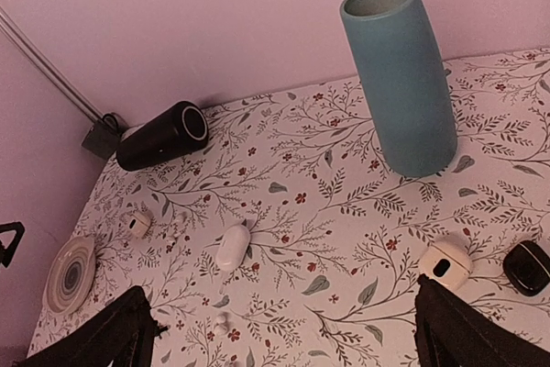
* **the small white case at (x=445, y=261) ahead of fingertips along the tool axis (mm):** 123
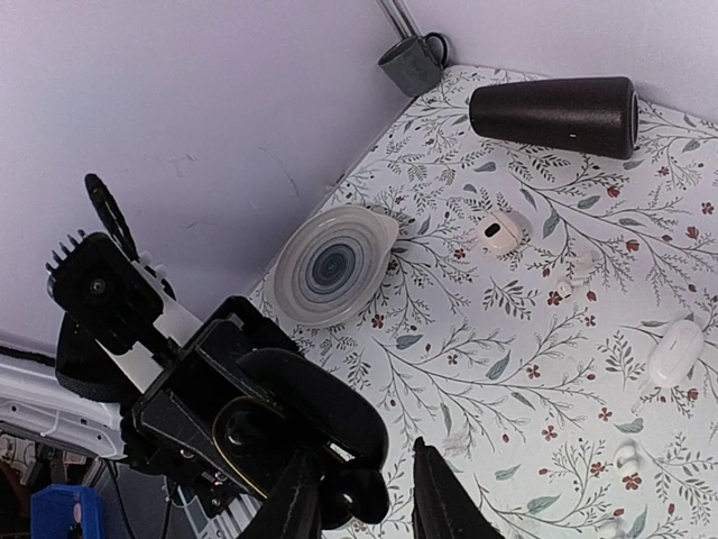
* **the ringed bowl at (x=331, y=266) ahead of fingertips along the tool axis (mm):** 418
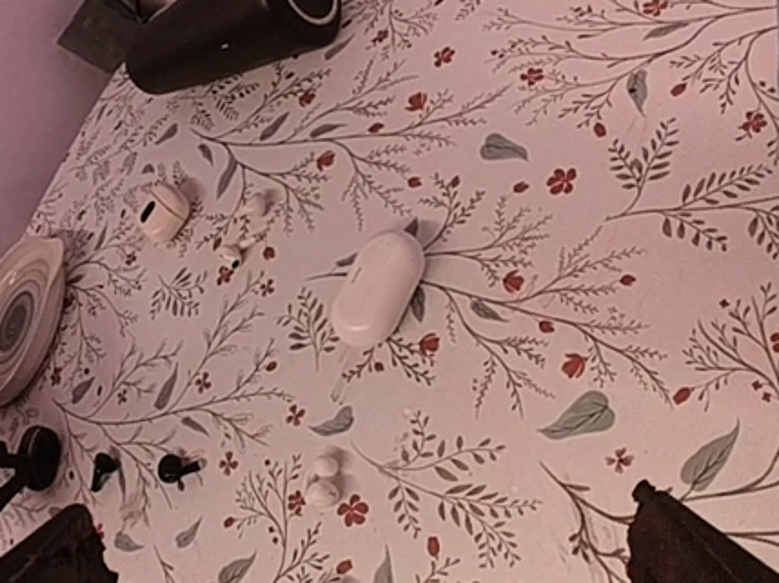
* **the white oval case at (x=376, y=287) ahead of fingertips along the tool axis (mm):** 213
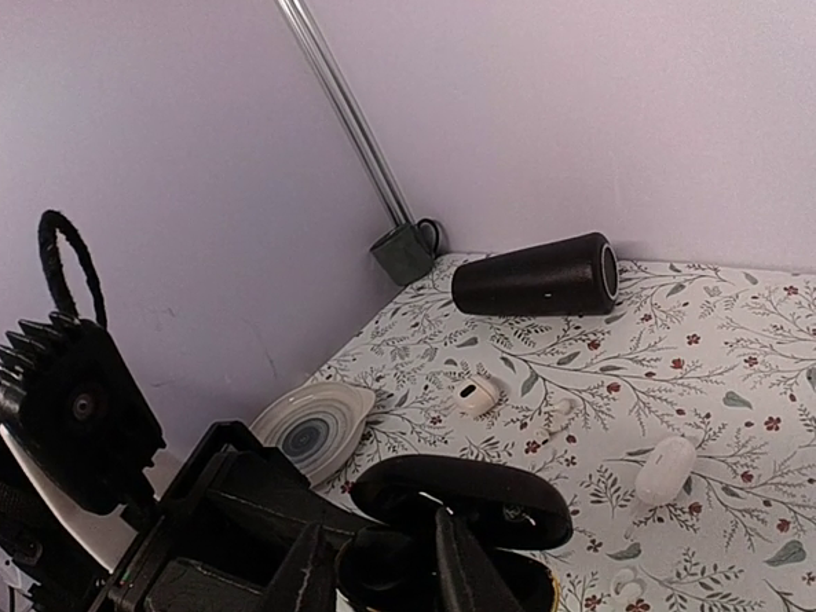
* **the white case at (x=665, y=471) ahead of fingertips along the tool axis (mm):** 159
